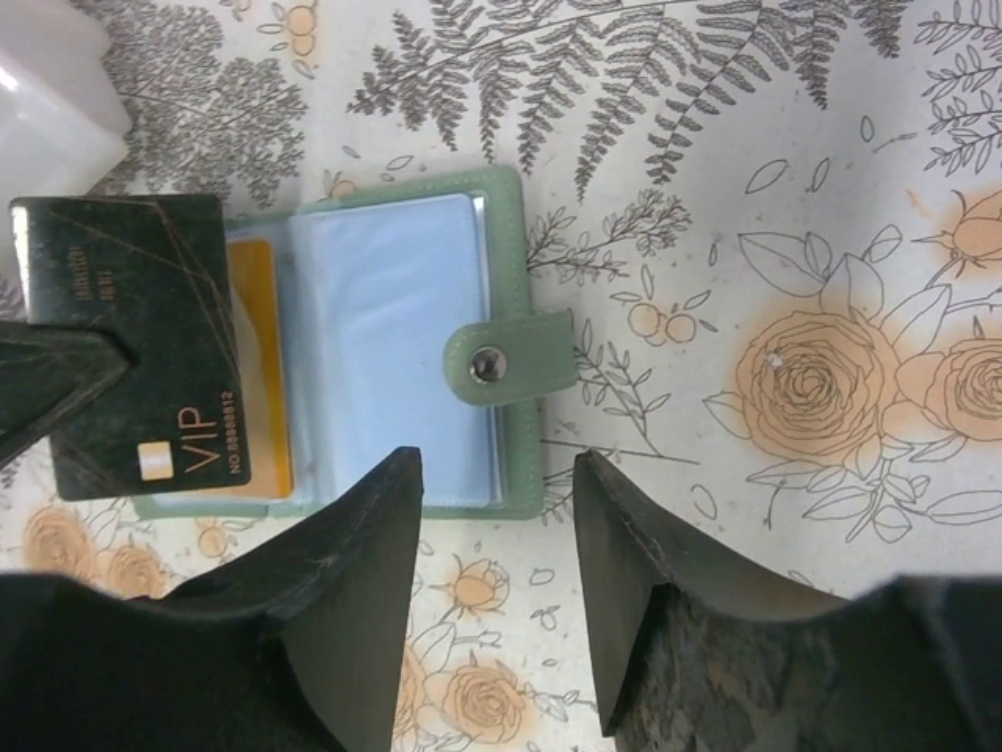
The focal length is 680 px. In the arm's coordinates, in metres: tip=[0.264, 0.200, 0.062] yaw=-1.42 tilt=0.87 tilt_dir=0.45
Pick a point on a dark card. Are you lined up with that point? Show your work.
Dark card: at (121, 257)
Spot straight below the gripper: (561, 434)
Gap right in the image ~ -0.112 m
Gap up in the image ~ 0.052 m
Image right, in the arm's axes = (cos(yaw), sin(yaw)) = (cos(-1.42), sin(-1.42)) = (0.150, -0.989)
Image up, in the arm's axes = (-sin(yaw), cos(yaw)) = (0.989, 0.150)
Move = gap right * image right + gap up * image up = -0.112 * (0.150, -0.989) + 0.052 * (0.989, 0.150) = (0.035, 0.119) m
Goal = tip + move = (0.264, 0.200) + (0.035, 0.119) = (0.299, 0.319) m
Distance to move = sqrt(0.035**2 + 0.119**2) = 0.124 m
Lined up (within 0.02 m)? 0.124 >= 0.02, so no
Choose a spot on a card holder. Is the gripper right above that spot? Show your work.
Card holder: at (426, 359)
Spot straight below the gripper: (561, 434)
Gap right in the image ~ -0.040 m
Gap up in the image ~ 0.023 m
Image right, in the arm's axes = (cos(yaw), sin(yaw)) = (cos(-1.42), sin(-1.42)) = (0.150, -0.989)
Image up, in the arm's axes = (-sin(yaw), cos(yaw)) = (0.989, 0.150)
Move = gap right * image right + gap up * image up = -0.040 * (0.150, -0.989) + 0.023 * (0.989, 0.150) = (0.017, 0.043) m
Goal = tip + move = (0.264, 0.200) + (0.017, 0.043) = (0.281, 0.243) m
Distance to move = sqrt(0.017**2 + 0.043**2) = 0.046 m
Lined up (within 0.02 m)? 0.046 >= 0.02, so no
